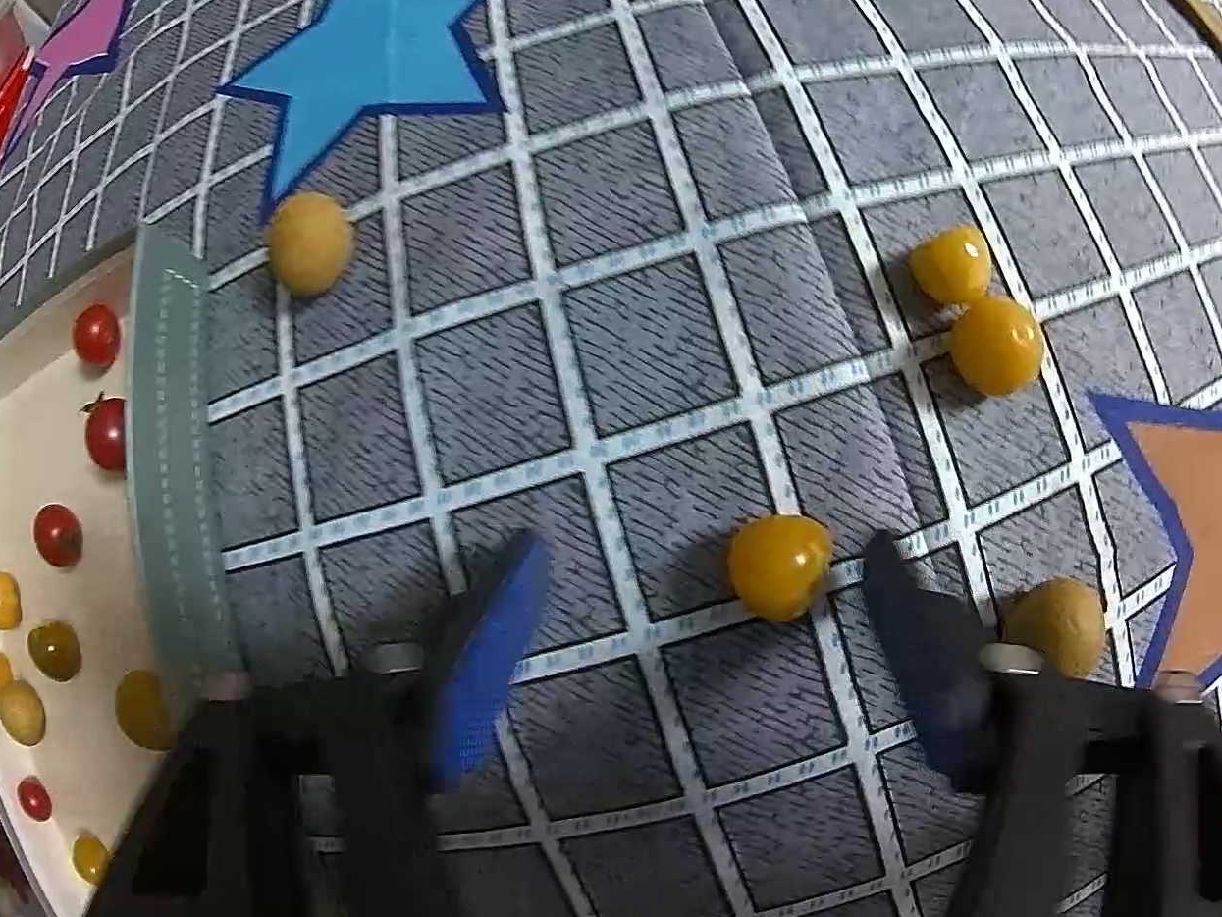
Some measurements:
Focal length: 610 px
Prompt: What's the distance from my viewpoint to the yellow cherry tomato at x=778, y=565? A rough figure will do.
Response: 12 centimetres

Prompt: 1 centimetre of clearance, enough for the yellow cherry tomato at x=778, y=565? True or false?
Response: false

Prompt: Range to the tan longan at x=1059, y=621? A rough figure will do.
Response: 11 centimetres

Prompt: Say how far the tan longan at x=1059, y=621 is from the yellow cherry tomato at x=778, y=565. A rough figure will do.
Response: 6 centimetres

